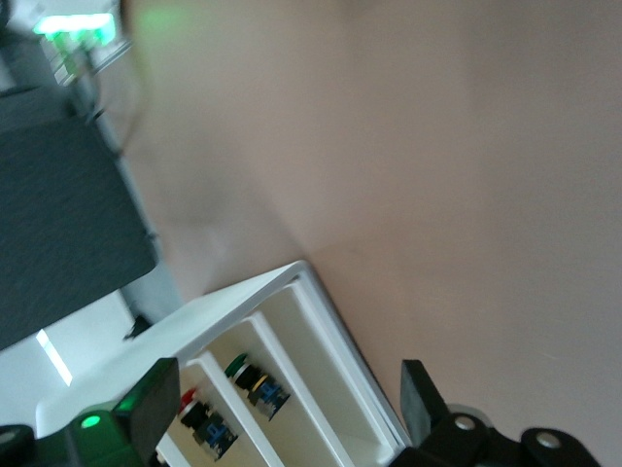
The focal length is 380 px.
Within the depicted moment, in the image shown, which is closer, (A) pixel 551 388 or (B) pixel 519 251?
(B) pixel 519 251

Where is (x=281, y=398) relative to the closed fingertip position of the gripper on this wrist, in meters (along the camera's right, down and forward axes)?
(-0.028, 0.124, 0.270)

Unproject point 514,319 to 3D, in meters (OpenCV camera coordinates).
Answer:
(0.161, 0.066, 0.300)

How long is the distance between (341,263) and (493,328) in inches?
6.29

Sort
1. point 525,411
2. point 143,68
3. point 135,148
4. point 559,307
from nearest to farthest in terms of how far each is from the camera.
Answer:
point 559,307 < point 525,411 < point 143,68 < point 135,148

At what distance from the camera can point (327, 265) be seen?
426mm

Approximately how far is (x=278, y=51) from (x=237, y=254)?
0.298 metres

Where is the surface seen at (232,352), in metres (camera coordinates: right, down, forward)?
(-0.099, 0.140, 0.458)

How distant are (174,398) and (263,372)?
316mm

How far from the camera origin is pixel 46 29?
0.433 m

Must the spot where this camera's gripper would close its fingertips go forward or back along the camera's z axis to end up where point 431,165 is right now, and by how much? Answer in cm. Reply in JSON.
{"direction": "forward", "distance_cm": 12.5}

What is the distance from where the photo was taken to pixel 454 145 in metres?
0.271

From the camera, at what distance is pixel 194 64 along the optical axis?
0.424 m

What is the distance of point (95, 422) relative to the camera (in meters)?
0.105

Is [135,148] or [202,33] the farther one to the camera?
[135,148]

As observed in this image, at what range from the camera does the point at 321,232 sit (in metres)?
0.408

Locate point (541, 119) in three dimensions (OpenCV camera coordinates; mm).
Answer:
(139, -72, 228)

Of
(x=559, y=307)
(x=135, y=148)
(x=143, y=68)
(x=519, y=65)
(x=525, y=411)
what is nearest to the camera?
(x=519, y=65)

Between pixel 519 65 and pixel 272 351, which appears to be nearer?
pixel 519 65

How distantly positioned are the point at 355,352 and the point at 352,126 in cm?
27.0

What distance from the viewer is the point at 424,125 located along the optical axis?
10.98 inches

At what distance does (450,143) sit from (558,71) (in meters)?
0.076

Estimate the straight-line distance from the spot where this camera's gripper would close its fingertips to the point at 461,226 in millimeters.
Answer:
195

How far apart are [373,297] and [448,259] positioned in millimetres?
106

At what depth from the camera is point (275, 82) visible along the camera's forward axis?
35.7 centimetres

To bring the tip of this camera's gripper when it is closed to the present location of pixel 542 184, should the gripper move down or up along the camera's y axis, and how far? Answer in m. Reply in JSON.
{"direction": "up", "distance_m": 0.097}

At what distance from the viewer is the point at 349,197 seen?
1.177 feet
